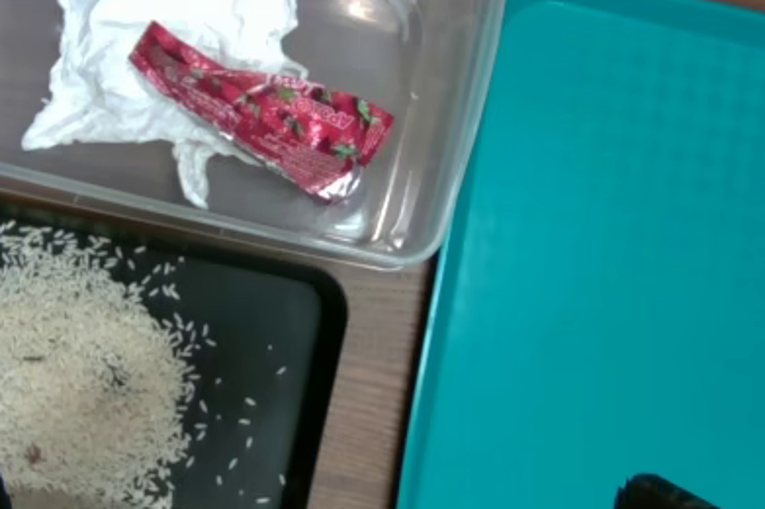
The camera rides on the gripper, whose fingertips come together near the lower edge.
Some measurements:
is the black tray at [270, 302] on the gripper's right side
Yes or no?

No.

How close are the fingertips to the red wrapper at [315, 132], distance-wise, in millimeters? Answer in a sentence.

From the end effector fingertips to the red wrapper at [315, 132] it is 266mm.

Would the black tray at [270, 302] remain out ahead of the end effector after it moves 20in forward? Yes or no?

No.

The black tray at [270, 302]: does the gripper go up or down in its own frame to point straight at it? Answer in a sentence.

To aim directly at the black tray at [270, 302], the end effector must shift, in its own frame, down.

